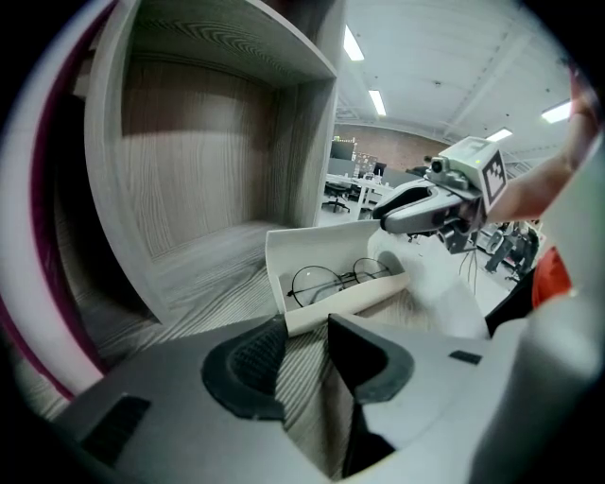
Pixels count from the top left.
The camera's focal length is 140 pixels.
(1) Where along the depth axis is the surface at (216, 166), counting from the camera? Answer in centimeters. Answer in JSON.
Solution: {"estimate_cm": 19.2}
(2) Which of the surface at (190, 315) and the surface at (387, 138) is at the greater distance from the camera? Answer in JSON.
Solution: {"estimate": "surface at (387, 138)"}
(3) Does the camera see the surface at (307, 337) from a shorter distance than the surface at (266, 184)? Answer in JSON.
Solution: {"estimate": true}
(4) How far back from the lens is the surface at (231, 228)? Answer in centimeters. Answer in JSON.
Solution: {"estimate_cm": 25.2}
(5) What's the depth of the surface at (335, 149) in this frame? Answer in centimeters. Answer in JSON.
Solution: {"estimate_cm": 205.1}
